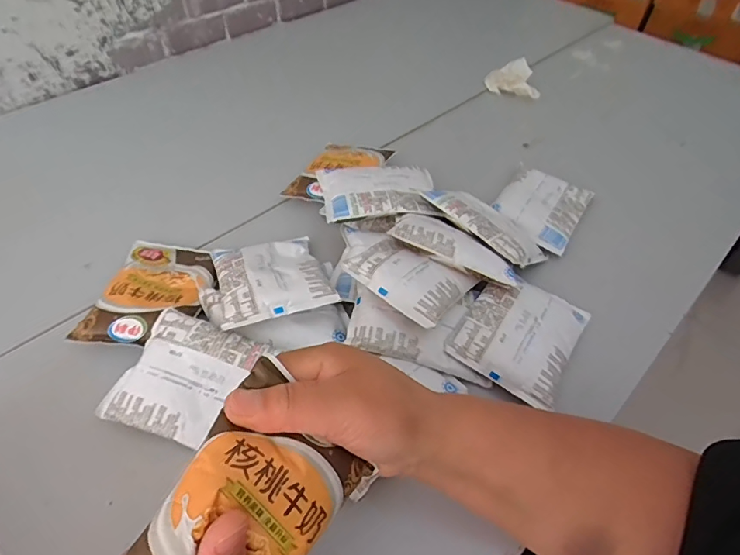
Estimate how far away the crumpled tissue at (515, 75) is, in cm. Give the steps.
Edge pixels: (487, 89), (536, 89)
Physical span ~ 7.8 cm
Apparent span = 536 - 487 = 49 px
Focal length ~ 460 px
Distance from the camera = focal length * physical span / apparent span = 460 * 7.8 / 49 = 73.2 cm
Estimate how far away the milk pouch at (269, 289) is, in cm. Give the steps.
Edge pixels: (200, 296), (322, 265)
Physical span ~ 11.7 cm
Apparent span = sqrt((322 - 200)**2 + (296 - 265)**2) = 126 px
Distance from the camera = focal length * physical span / apparent span = 460 * 11.7 / 126 = 42.7 cm
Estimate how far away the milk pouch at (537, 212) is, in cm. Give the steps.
Edge pixels: (504, 187), (577, 225)
Physical span ~ 9.5 cm
Apparent span = sqrt((577 - 504)**2 + (225 - 187)**2) = 82 px
Distance from the camera = focal length * physical span / apparent span = 460 * 9.5 / 82 = 53.3 cm
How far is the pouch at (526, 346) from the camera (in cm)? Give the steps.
Edge pixels: (447, 339), (555, 398)
Physical span ~ 11.1 cm
Apparent span = sqrt((555 - 447)**2 + (398 - 339)**2) = 123 px
Distance from the camera = focal length * physical span / apparent span = 460 * 11.1 / 123 = 41.5 cm
